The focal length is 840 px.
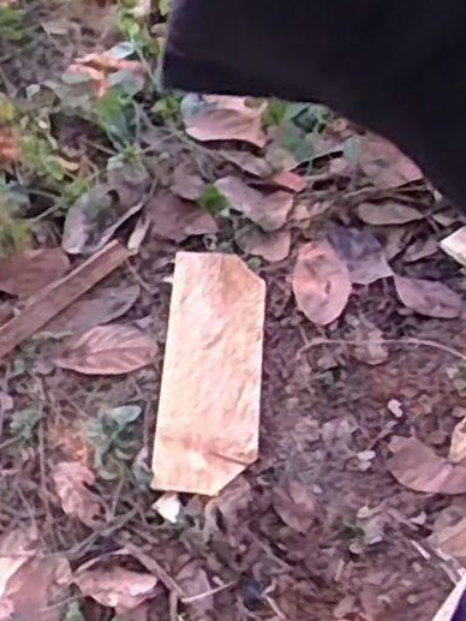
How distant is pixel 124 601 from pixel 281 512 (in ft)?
0.602

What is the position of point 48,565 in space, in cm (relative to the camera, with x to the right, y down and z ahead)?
(-18.5, 25.5, 82.1)

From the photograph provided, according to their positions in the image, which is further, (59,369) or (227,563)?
(59,369)

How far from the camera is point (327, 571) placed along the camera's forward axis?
80.6 centimetres

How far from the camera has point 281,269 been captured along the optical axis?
3.318ft

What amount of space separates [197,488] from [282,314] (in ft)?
0.780

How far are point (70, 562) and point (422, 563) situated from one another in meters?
0.348

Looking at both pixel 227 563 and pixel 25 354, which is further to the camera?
pixel 25 354

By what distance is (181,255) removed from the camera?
1.033 metres

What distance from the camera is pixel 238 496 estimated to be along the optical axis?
84.8cm

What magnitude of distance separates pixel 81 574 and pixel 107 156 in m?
0.544

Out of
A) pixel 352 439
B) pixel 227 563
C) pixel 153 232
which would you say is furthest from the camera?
pixel 153 232

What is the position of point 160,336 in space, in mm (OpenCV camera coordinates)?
(-84, 31, 968)

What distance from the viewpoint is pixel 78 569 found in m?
0.809

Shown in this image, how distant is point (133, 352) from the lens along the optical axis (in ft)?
3.125

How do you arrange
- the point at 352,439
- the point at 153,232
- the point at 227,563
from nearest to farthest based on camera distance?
the point at 227,563, the point at 352,439, the point at 153,232

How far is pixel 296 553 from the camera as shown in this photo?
2.707 ft

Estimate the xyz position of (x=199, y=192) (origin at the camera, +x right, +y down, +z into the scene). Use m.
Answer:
(-0.042, -0.147, 1.075)

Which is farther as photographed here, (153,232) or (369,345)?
(153,232)

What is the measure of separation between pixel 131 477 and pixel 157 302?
0.229 metres

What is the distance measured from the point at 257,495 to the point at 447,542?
0.634 feet

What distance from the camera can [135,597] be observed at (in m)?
0.791

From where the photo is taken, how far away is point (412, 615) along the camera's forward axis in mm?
790
